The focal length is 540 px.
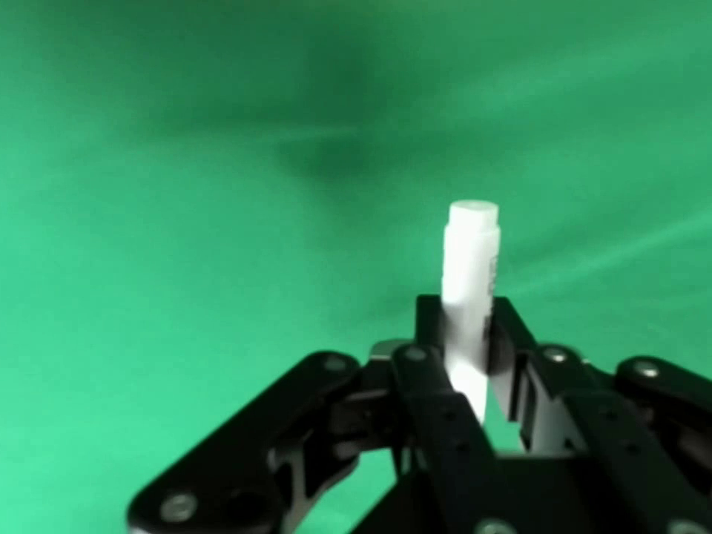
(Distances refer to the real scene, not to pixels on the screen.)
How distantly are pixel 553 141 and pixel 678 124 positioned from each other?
2.42 inches

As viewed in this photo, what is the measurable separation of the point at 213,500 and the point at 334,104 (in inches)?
7.28

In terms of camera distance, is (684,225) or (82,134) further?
(684,225)

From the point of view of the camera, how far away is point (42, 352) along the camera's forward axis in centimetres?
25.8

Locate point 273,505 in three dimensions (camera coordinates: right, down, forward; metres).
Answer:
(-0.013, 0.038, 0.086)

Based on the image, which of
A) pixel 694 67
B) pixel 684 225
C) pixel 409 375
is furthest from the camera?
pixel 684 225

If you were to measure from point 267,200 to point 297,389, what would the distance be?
5.77 inches

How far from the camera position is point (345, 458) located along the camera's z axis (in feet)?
0.40

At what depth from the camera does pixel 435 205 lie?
0.835ft

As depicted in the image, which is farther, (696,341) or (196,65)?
(696,341)

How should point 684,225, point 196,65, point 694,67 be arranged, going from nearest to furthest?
point 196,65 < point 694,67 < point 684,225

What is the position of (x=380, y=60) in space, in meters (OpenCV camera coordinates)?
(0.010, -0.088, 0.231)

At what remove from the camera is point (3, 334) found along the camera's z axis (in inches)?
9.96

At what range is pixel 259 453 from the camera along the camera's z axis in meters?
0.09

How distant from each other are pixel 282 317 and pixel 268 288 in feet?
0.05

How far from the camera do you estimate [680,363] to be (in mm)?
302

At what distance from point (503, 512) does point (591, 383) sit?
54mm

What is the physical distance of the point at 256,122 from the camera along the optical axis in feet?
0.77

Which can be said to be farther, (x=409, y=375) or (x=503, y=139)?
(x=503, y=139)

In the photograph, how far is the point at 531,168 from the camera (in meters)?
0.25

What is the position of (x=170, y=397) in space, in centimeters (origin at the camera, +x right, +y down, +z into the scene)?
(-9.2, 6.5, 27.2)

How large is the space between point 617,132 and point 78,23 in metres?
0.24

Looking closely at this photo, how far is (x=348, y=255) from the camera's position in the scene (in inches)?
10.16
